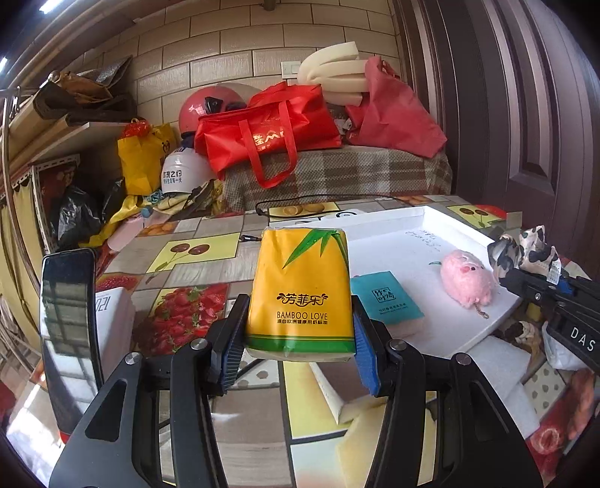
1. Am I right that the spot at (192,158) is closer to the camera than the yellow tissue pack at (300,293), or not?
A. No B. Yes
A.
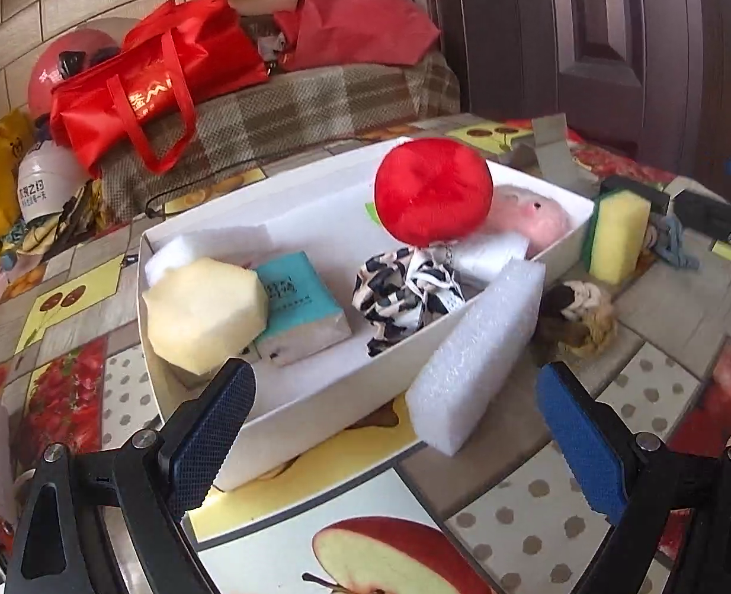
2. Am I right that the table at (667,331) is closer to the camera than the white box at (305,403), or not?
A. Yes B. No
B.
